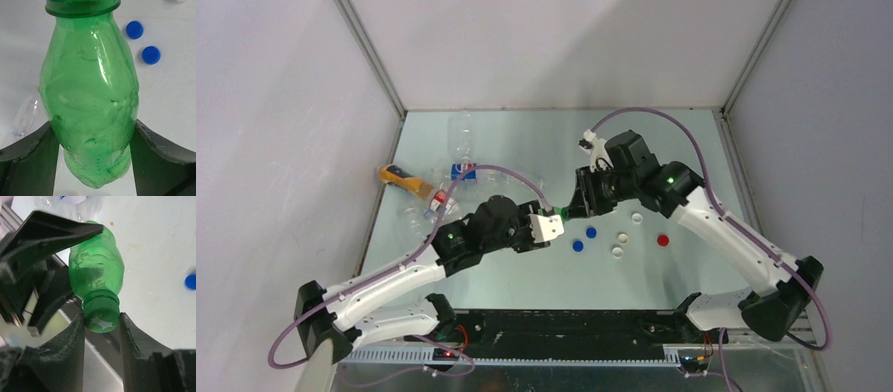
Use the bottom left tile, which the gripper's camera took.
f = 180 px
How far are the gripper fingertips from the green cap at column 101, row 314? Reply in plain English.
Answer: The gap between the jaw tips and the green cap at column 101, row 314 is about 1.9 cm.
